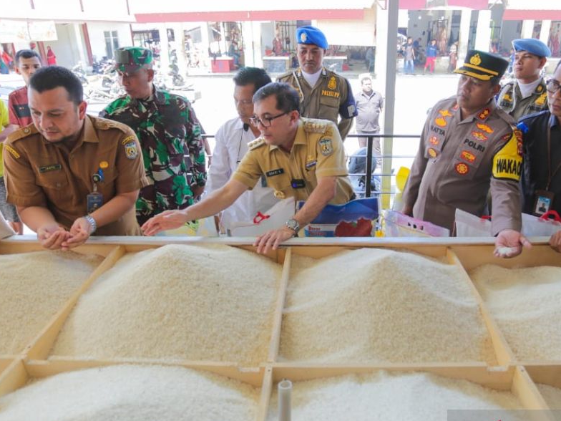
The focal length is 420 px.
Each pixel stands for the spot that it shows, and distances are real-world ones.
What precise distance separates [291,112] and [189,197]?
3.59 ft

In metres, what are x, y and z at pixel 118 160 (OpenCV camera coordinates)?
(-0.64, -0.20, 1.76)

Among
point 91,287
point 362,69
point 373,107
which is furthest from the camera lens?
point 362,69

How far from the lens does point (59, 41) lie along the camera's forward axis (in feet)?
40.3

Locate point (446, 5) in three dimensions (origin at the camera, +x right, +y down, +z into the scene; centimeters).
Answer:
(224, -276, 546)

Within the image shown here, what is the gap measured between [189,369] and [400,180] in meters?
1.76

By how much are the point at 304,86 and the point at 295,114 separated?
1107mm

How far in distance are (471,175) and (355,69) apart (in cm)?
848

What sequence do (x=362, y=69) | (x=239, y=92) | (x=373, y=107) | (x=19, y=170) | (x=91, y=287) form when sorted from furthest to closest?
(x=362, y=69)
(x=373, y=107)
(x=239, y=92)
(x=19, y=170)
(x=91, y=287)

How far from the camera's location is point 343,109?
9.37 feet

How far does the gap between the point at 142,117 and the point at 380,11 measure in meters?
4.73

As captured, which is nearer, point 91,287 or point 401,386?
point 401,386

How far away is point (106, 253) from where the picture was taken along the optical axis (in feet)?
5.24

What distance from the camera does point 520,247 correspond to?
4.37 ft

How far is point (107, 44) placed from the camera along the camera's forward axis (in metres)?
13.5

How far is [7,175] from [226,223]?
3.59 feet

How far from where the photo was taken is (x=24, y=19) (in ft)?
31.5

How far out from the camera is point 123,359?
108 cm

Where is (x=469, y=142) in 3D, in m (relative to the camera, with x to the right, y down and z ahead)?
(0.85, -0.30, 1.82)

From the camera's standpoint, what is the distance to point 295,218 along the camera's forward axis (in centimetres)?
164

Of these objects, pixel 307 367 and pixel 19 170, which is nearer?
pixel 307 367

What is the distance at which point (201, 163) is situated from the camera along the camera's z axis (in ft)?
8.87

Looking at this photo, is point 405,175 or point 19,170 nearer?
point 19,170
